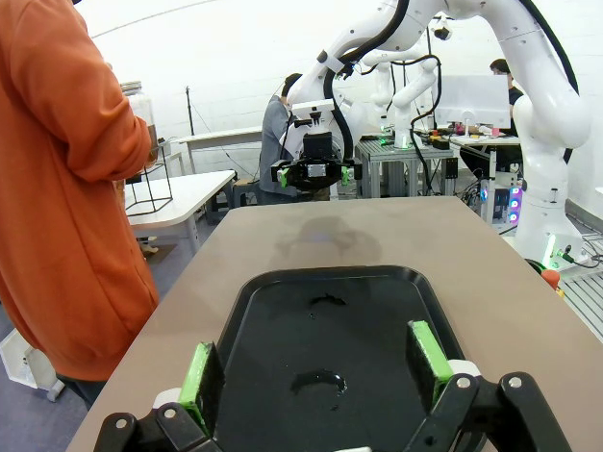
Q: depth from camera for the point at (x=182, y=149)
Roughly is fine. Answer in a sentence.
A: The point at (x=182, y=149) sits about 3.7 m away.
Q: Does the gap between the lens and the point at (x=440, y=209) exceed 0.4 m?
A: Yep
Q: What's the distance to the point at (x=113, y=14) from the camera position? Roughly is fine. Answer in a sentence.
A: It's about 3.4 m away.
Q: Which is closer to where the photo was taken from, the point at (x=244, y=30) or the point at (x=53, y=215)? Answer in a sentence.
A: The point at (x=53, y=215) is closest.
Q: Which one is less deep in the scene, the point at (x=453, y=247) or the point at (x=449, y=116)? Tell me briefly.
A: Looks like the point at (x=453, y=247).
Q: Length of the straight line joining the point at (x=113, y=14) and the point at (x=453, y=247)? Roughly is fine. Tell me briefly.
A: About 4.8 m, straight-line.
